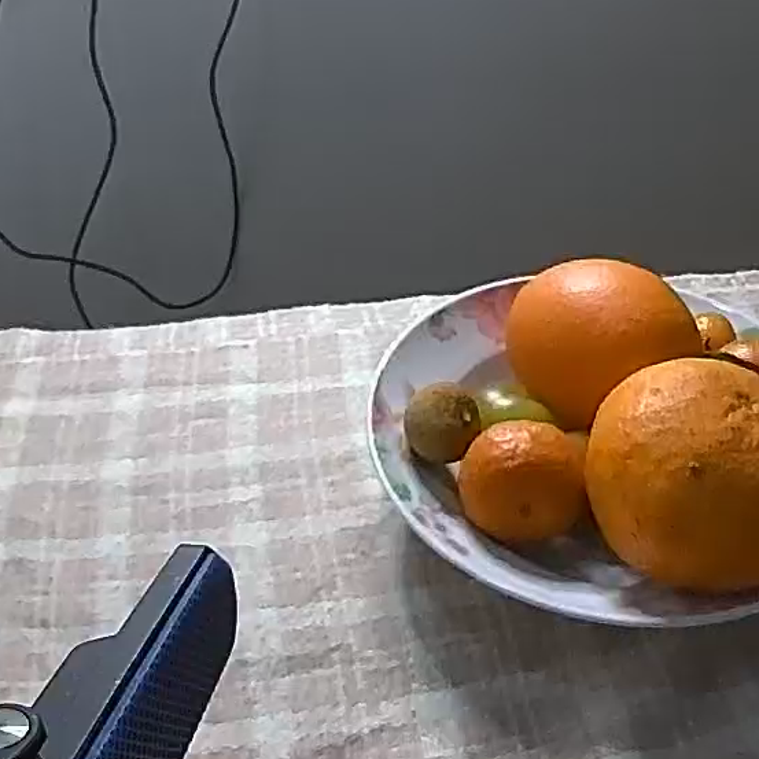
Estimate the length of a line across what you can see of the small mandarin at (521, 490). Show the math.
Actual span ≈ 3.9 cm
Opposite edges: (519, 420), (524, 546)
Span in pixels = √((524 − 519)² + (546 − 420)²) = 126 px
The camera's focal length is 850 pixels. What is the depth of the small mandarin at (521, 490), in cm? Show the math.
Distance = focal length × actual span / span in pixels = 850 × 3.9 / 126 = 26.3 cm
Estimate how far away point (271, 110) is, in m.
0.60
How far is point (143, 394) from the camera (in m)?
0.33
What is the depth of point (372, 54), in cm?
60.5
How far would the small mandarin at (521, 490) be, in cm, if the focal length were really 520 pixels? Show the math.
Distance = focal length × actual span / span in pixels = 520 × 3.9 / 126 = 16.1 cm
